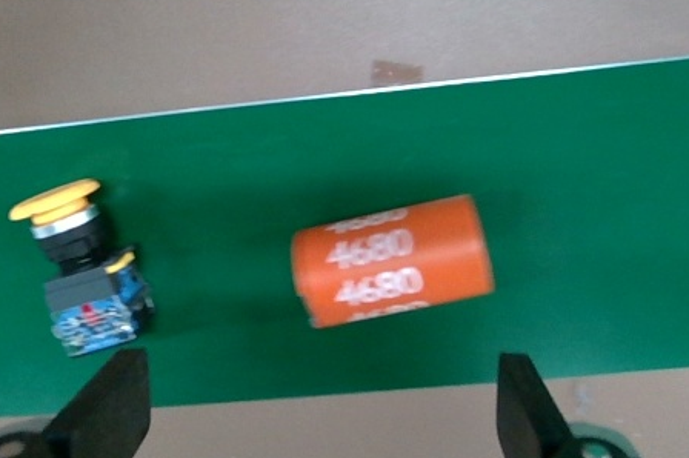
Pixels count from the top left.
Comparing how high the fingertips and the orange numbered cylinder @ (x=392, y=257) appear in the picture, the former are lower.
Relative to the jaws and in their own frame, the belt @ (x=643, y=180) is 0.140 m right, 0.033 m up and 0.115 m forward.
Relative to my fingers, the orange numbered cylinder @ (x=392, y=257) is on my right.
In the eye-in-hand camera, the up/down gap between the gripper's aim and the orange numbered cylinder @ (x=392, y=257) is 0.014 m up.
